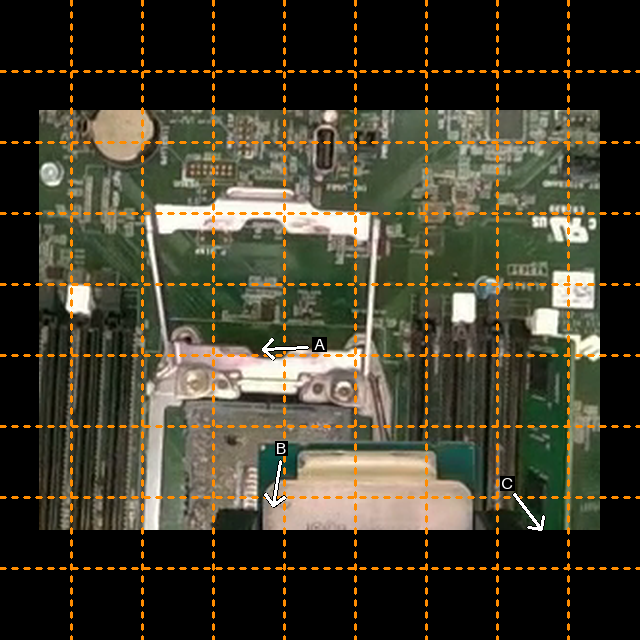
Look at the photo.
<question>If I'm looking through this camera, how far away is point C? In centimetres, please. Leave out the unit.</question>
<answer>22.2</answer>
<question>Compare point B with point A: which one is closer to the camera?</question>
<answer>point B</answer>
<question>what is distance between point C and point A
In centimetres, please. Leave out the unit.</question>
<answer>9.7</answer>
